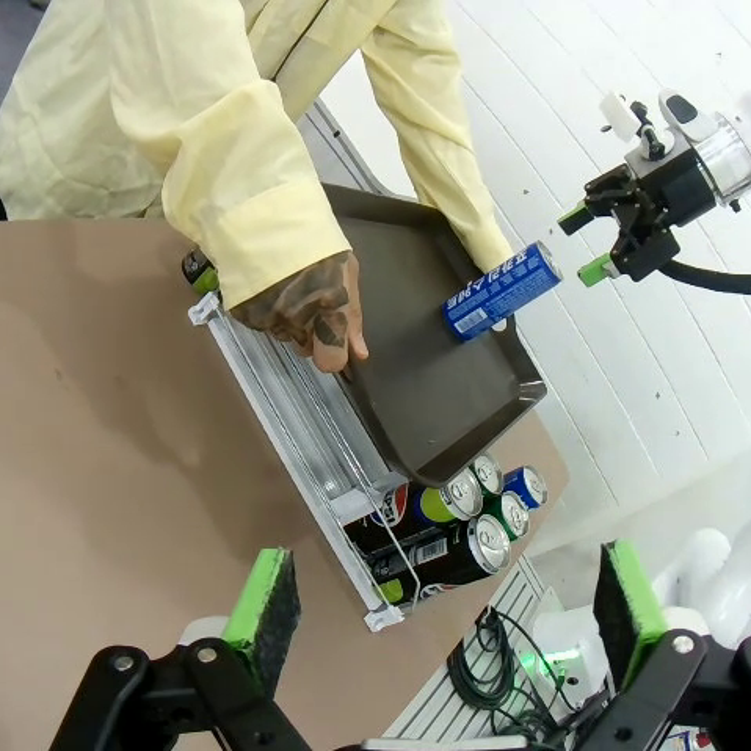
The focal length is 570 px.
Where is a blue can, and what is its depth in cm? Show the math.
Pixel: (529, 273)
Edges: (488, 272), (513, 312)
Size in the image = √((513 - 488)² + (312 - 272)²) = 47 px
Physical size ≈ 5.0 cm
Distance from the camera = focal length × physical size / size in the image = 570 × 5.0 / 47 = 60.6 cm
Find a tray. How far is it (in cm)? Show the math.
Pixel: (435, 397)
Edges: (343, 231), (486, 446)
Size in the image = √((486 - 343)² + (446 - 231)²) = 258 px
Physical size ≈ 26.1 cm
Distance from the camera = focal length × physical size / size in the image = 570 × 26.1 / 258 = 57.7 cm
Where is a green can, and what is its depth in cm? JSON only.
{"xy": [508, 508], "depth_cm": 55.0}
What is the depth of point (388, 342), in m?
0.527
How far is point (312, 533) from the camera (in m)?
0.547
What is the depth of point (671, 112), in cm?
44.6
